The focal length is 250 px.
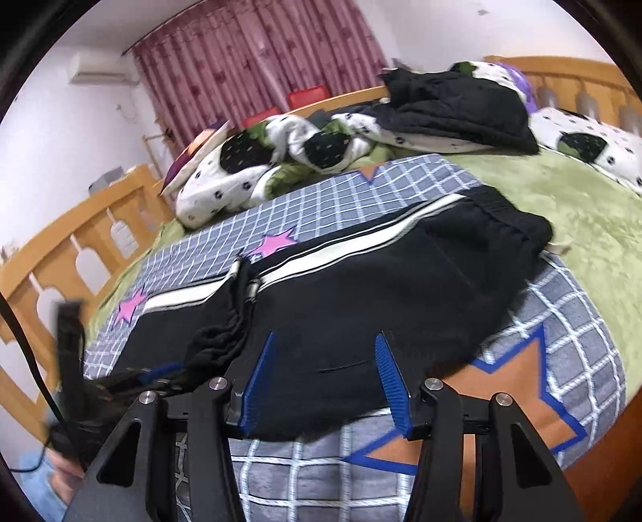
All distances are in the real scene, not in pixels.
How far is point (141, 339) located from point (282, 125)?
0.63 meters

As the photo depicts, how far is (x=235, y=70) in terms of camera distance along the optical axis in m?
1.64

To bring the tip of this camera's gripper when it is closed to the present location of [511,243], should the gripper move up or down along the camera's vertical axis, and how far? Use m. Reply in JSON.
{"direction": "up", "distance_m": 0.067}

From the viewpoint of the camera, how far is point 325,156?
0.65 meters

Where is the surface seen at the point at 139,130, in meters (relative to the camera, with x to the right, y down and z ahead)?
(-1.830, -1.413, 1.604)

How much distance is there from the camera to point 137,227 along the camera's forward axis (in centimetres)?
91.8

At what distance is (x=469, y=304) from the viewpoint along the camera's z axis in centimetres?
19.3

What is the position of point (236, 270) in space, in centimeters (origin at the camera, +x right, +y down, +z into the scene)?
(-12.7, -0.5, 33.7)

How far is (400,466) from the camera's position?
129mm

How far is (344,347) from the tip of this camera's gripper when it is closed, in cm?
9.6

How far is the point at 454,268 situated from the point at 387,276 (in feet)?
0.24

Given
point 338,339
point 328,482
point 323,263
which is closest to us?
point 328,482

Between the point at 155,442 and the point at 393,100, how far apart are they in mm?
1018

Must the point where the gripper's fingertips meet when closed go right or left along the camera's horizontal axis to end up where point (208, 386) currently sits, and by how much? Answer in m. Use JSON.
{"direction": "left", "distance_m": 0.041}

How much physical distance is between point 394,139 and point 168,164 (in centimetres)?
247.3

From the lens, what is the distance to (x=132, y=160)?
1.46 metres

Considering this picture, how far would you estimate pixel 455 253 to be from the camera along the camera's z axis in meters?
0.24

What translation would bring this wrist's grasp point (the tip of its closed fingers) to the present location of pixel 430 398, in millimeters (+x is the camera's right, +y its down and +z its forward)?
(33, 4, -61)

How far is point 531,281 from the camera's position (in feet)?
0.64

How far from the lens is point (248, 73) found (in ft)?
5.52

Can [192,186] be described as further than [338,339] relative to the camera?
Yes

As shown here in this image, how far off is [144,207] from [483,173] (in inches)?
55.38

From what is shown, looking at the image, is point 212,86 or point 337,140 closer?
point 337,140

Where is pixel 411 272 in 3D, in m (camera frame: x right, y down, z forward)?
(0.092, -0.002, 0.254)

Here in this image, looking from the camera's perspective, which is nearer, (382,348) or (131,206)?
(382,348)

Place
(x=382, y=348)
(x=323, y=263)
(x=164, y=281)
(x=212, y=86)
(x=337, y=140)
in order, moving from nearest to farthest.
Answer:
(x=382, y=348) → (x=323, y=263) → (x=164, y=281) → (x=337, y=140) → (x=212, y=86)

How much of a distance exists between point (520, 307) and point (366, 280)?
0.17 m
